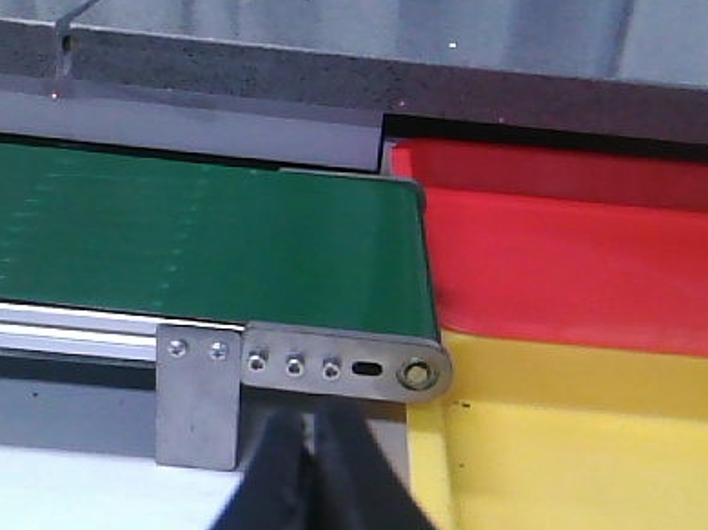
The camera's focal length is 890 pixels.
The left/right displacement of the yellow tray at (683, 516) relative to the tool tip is 15 cm right.
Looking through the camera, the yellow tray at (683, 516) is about 36 cm away.
